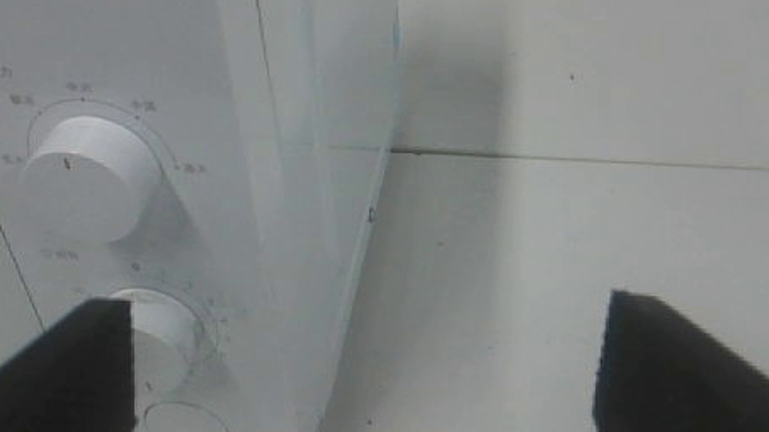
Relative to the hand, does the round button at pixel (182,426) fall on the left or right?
left
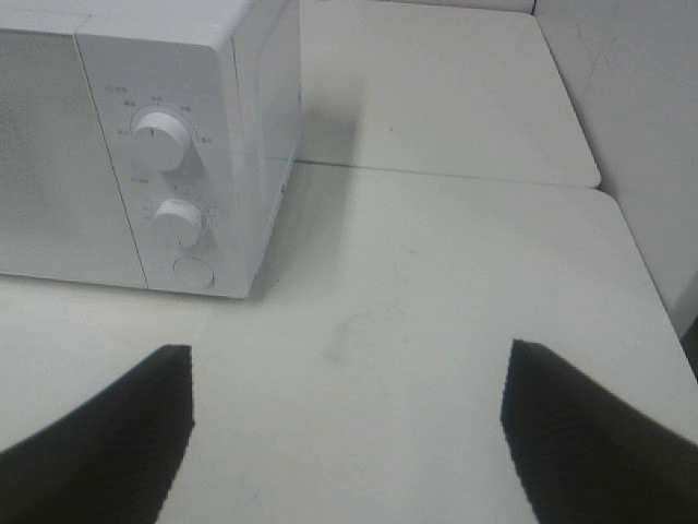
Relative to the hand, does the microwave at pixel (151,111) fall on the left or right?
left
